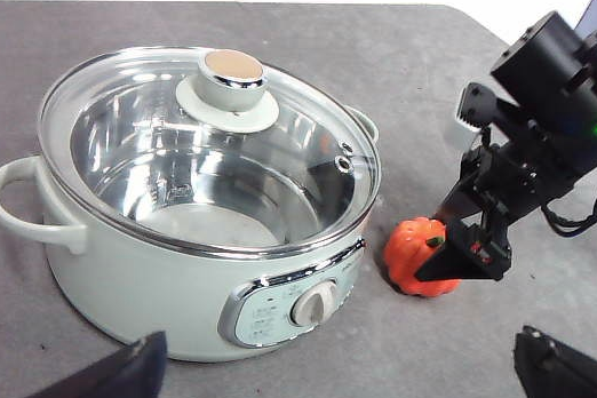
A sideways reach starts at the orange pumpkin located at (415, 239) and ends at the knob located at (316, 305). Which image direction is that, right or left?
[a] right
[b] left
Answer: b
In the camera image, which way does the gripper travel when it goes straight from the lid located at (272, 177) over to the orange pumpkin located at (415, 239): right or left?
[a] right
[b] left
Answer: a
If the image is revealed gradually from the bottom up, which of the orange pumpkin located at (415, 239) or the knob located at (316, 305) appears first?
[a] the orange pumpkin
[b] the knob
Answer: b
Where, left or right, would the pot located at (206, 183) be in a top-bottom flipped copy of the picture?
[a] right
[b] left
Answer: b
